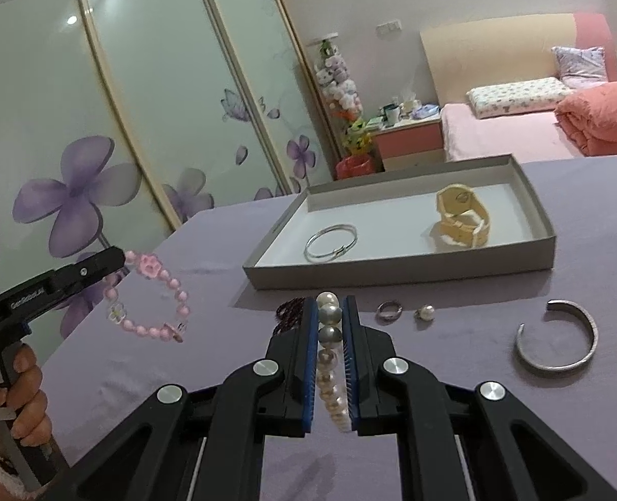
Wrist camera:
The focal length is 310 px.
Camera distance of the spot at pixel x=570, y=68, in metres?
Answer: roughly 1.197 m
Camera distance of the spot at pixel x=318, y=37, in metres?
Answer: roughly 1.923 m
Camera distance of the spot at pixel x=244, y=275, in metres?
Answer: roughly 0.414 m
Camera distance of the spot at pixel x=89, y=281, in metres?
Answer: roughly 0.186 m
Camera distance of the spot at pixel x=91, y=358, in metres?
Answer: roughly 0.371 m
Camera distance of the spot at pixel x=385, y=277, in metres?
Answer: roughly 0.288 m
